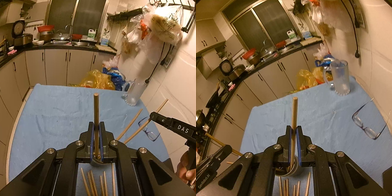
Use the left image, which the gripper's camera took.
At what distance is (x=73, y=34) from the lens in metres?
1.402

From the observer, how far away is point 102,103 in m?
0.491

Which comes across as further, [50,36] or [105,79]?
[50,36]

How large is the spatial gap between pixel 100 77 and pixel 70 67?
0.793 metres

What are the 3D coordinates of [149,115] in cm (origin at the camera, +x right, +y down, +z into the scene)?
(32.1, 10.6, 51.0)

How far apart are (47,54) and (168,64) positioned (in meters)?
1.427

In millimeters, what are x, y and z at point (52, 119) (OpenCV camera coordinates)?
(-188, 89, 345)

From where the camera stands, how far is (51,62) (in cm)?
120.1

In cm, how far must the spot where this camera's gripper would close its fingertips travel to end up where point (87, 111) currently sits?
30.2

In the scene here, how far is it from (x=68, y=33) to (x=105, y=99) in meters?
1.646

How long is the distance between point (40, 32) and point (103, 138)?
1.819 m

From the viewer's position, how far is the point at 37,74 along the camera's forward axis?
1.274 metres

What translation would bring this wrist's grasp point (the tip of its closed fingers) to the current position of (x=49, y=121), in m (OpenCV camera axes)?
(-0.195, 0.057, 0.205)

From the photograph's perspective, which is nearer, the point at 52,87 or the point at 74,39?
the point at 52,87

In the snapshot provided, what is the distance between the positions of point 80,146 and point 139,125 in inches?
17.36

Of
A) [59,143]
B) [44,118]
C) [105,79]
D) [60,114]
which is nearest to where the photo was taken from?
[59,143]

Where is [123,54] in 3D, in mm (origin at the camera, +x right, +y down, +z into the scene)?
(334, -572, 1083)

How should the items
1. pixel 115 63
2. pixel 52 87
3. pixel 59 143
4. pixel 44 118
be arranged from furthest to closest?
pixel 115 63 > pixel 52 87 > pixel 44 118 > pixel 59 143

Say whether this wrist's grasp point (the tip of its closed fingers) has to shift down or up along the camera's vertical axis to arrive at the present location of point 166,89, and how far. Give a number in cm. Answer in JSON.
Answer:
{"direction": "up", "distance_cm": 10.0}

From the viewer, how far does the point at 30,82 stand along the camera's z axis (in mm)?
1324

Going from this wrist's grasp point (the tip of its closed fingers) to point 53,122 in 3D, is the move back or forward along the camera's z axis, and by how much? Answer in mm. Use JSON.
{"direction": "forward", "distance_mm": 208}

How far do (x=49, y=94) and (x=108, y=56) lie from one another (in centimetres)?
114.2

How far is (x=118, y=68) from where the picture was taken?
122.8 centimetres

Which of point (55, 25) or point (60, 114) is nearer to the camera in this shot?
point (60, 114)

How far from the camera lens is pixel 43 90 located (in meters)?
0.456

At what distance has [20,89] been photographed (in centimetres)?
103.7

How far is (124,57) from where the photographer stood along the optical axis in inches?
42.48
